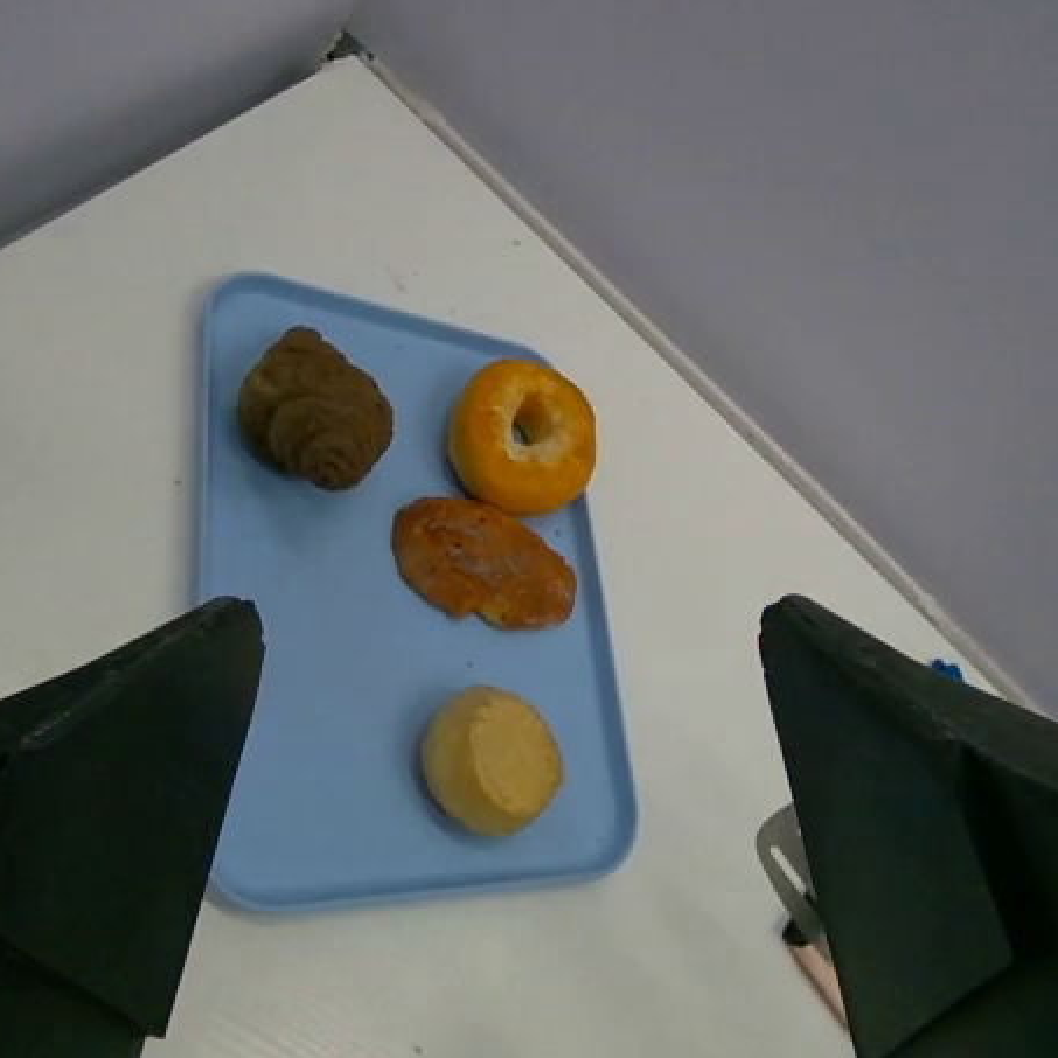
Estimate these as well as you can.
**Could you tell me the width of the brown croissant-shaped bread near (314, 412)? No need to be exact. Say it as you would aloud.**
seven centimetres

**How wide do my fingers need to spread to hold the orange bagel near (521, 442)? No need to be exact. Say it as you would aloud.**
eight centimetres

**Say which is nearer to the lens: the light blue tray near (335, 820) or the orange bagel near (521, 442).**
the light blue tray

